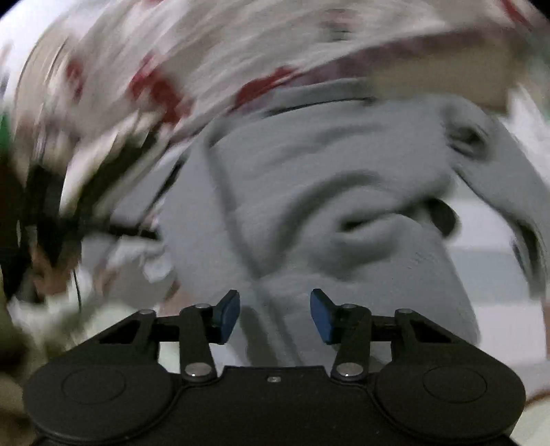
Depth reading at pixel (182, 109)?
Around 60.0 cm.
Camera-to-pixel (378, 69) range?
Around 39.6 cm.
If I'm looking through this camera, how far away is pixel (189, 35)?
Around 43.4 cm.
Find out if pixel (90, 89) is farther than 40 cm from the camera
Yes or no?
Yes.
How far away does pixel (288, 59) sit from the point where this was shot?
Around 44.3 cm.
